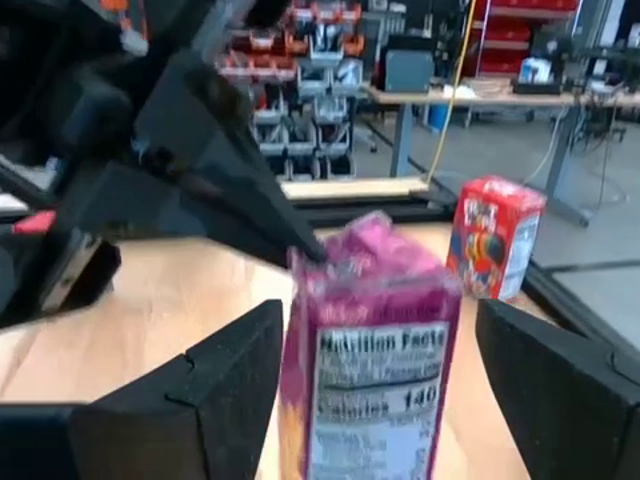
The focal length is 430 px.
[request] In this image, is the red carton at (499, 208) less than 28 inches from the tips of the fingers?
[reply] yes
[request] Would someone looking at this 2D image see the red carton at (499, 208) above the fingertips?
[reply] yes
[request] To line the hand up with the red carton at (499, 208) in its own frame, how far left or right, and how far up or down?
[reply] 5.7 inches to the right, then 2.3 inches down
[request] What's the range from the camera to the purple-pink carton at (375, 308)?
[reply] 4.1 inches
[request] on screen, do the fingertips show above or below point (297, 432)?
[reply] above
